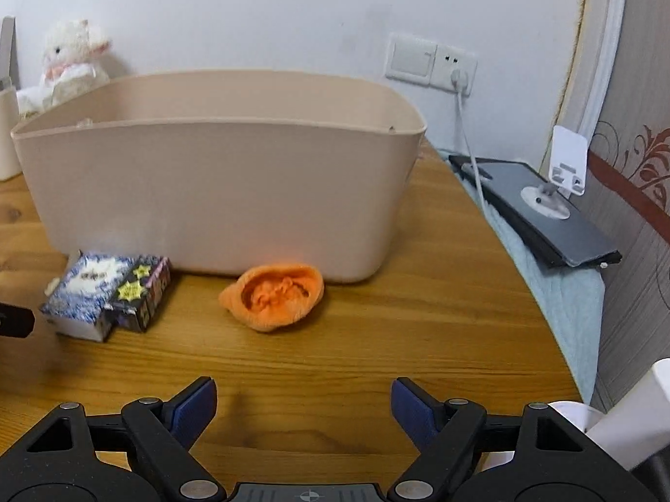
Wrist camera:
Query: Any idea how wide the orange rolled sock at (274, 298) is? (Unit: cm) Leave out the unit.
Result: 4.1
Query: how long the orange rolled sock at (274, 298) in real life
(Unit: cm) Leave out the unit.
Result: 6.1
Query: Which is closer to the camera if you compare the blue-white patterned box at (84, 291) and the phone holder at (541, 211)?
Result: blue-white patterned box
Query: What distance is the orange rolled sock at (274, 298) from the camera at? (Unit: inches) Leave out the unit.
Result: 8.9
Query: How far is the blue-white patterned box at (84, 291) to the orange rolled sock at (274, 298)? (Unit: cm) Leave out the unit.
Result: 12.8
